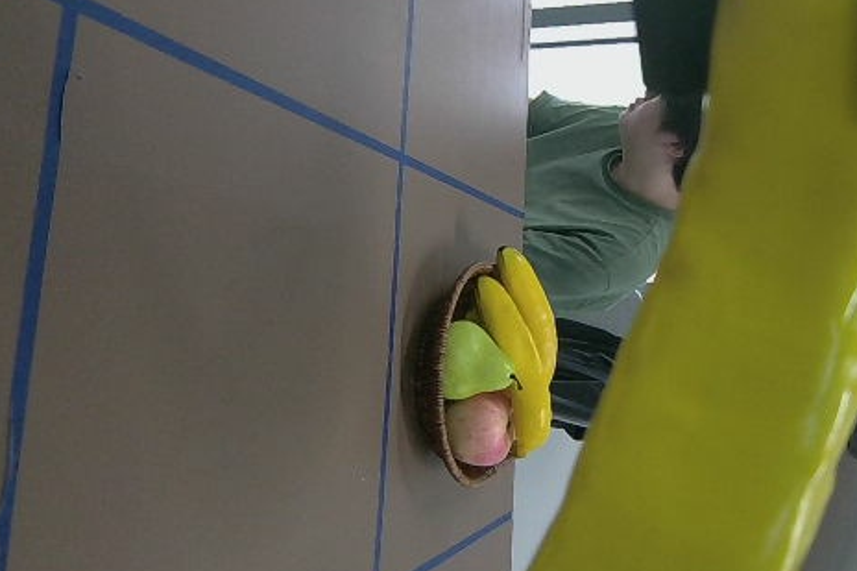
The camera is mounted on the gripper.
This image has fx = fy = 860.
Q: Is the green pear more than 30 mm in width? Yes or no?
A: Yes.
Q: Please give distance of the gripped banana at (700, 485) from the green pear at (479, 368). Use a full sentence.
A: The vector from the gripped banana at (700, 485) to the green pear at (479, 368) has a length of 695 mm.
